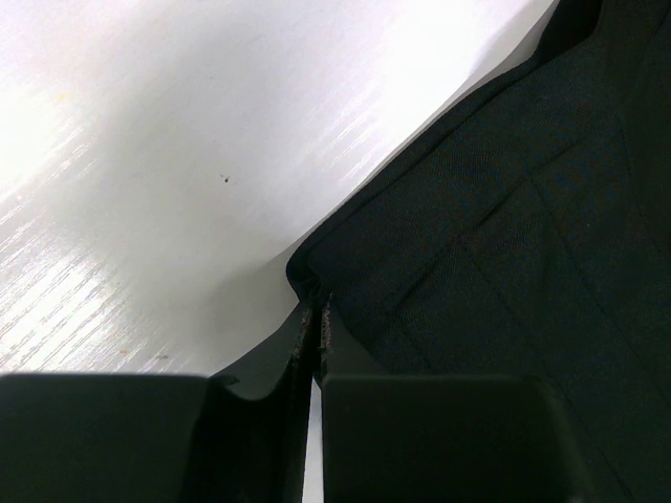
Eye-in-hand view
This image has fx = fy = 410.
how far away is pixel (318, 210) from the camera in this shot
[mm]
148
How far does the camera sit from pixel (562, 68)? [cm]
17.3
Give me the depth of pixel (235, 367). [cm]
8.5
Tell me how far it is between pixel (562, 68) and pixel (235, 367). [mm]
179
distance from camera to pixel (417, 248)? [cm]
16.5
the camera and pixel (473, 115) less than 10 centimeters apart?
Nope.
